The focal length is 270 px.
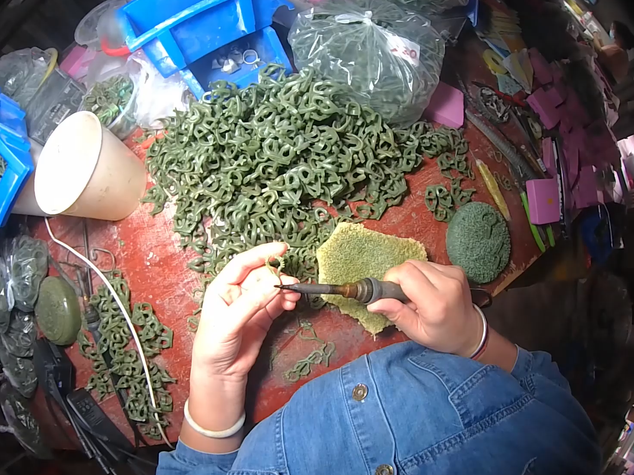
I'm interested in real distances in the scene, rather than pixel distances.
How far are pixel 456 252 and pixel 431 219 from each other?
5.2 cm

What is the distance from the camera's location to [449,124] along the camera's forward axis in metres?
0.325

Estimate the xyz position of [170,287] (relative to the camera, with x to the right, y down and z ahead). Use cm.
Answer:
(-17.8, 6.1, 28.5)

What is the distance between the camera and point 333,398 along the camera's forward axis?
21.0cm

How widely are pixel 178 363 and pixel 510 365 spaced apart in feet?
1.391

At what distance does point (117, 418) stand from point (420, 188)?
563 millimetres

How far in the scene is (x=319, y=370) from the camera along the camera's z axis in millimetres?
286

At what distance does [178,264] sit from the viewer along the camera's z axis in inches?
11.35

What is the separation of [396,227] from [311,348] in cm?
17.5

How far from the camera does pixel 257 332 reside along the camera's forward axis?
0.250 metres

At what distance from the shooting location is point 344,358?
0.291 metres

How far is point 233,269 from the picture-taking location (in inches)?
9.25

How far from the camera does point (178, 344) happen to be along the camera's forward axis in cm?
27.6

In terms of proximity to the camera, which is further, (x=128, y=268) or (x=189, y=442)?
(x=128, y=268)

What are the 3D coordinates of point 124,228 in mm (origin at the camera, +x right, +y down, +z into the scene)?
(-253, -14, 286)

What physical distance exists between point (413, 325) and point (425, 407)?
0.253 ft

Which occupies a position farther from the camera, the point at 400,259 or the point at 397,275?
the point at 400,259

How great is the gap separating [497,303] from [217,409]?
130.9 centimetres

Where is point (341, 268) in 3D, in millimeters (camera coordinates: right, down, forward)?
(24, 30, 258)

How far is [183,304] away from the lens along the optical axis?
284 millimetres
